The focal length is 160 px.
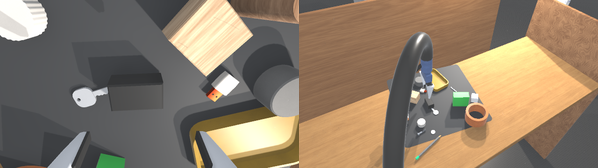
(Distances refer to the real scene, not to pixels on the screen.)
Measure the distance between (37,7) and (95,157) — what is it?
180 millimetres

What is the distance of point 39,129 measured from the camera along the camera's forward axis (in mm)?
185

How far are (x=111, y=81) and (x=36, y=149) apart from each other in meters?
0.149

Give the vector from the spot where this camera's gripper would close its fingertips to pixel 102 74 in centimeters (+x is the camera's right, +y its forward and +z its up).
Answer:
(-4.4, 6.6, 3.9)

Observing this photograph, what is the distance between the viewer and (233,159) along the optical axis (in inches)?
8.63

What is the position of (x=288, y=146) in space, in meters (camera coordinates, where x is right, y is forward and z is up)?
(0.186, 0.211, -0.083)

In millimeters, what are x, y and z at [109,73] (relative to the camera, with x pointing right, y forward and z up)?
(-40, 157, 11)

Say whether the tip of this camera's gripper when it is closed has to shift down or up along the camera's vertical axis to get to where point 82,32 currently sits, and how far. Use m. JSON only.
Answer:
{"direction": "up", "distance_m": 0.075}

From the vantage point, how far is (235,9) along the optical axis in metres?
0.129

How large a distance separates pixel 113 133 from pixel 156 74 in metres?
0.094

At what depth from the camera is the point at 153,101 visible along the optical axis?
0.145 metres

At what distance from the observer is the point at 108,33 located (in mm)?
141

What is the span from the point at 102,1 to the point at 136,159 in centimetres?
19.1

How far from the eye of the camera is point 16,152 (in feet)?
0.659

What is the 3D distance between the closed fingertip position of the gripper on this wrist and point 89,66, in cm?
9.4

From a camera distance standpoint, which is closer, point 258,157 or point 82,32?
point 82,32

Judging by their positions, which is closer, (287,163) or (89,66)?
(89,66)

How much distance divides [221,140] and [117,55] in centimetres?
16.5

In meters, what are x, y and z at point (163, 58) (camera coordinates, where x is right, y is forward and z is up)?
(0.014, 0.153, 0.025)

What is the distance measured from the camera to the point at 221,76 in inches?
6.26

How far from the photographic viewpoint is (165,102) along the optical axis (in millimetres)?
176

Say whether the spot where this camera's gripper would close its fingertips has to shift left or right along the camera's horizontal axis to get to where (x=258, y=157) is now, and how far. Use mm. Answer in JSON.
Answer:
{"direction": "right", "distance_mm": 153}

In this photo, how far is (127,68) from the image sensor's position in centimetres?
15.6

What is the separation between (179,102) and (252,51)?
88mm
